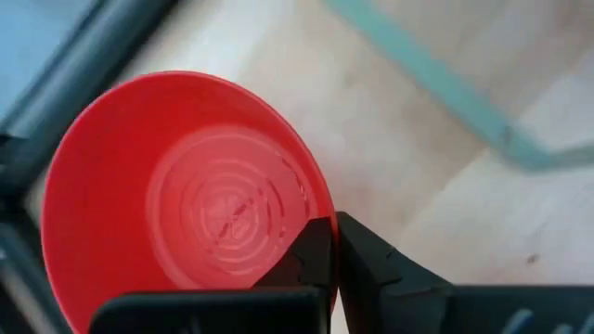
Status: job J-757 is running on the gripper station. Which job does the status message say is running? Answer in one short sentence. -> The job running is J-757.
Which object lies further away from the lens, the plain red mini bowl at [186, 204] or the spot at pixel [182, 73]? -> the plain red mini bowl at [186, 204]
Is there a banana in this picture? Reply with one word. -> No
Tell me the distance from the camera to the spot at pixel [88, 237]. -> around 0.129 meters
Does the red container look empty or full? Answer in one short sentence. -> The red container looks empty.
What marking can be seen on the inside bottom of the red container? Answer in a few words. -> Concentric rings
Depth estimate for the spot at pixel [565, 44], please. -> around 0.154 meters
